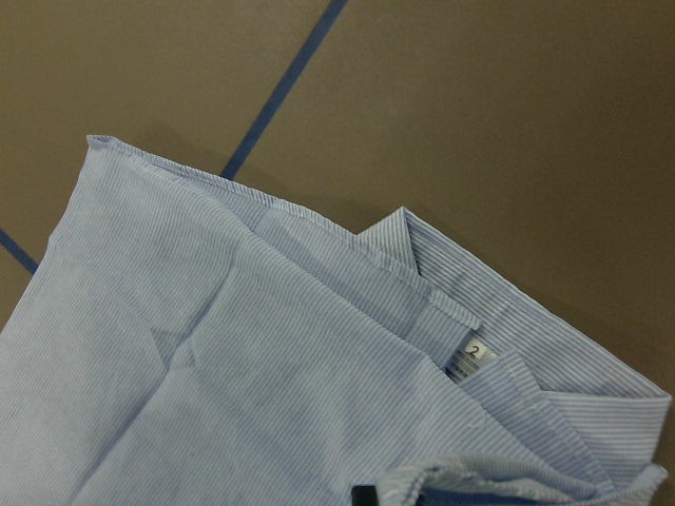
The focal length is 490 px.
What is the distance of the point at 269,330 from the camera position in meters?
0.311

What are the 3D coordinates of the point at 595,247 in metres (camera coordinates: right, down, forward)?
(0.138, -0.002, 0.262)

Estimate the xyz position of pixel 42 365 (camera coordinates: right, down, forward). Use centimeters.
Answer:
(-22.5, 8.6, 36.9)

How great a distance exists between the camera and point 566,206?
0.268 m

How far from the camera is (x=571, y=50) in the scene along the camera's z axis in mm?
272

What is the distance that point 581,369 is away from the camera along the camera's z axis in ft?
0.840

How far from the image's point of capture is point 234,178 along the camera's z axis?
1.078 ft

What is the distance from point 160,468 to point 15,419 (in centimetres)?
13.7

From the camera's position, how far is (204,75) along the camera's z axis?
34.3 cm

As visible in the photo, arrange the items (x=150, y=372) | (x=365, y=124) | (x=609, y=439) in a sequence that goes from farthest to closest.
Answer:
(x=150, y=372), (x=365, y=124), (x=609, y=439)

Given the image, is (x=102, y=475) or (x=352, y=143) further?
(x=102, y=475)

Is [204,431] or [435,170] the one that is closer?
[435,170]

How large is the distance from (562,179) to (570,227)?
0.027 metres

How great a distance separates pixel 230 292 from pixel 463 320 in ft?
0.496

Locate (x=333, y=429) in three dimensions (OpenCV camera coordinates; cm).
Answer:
(-0.3, 10.6, 28.9)

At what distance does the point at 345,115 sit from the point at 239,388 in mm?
187

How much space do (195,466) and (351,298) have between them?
0.155 m

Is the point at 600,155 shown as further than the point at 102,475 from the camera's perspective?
No

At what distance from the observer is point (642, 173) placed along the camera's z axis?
0.258 metres

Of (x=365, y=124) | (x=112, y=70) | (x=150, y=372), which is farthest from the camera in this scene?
(x=112, y=70)

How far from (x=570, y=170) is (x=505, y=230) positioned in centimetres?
4.7

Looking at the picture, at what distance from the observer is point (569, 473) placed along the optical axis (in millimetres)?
249

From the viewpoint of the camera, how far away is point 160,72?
35.5 cm
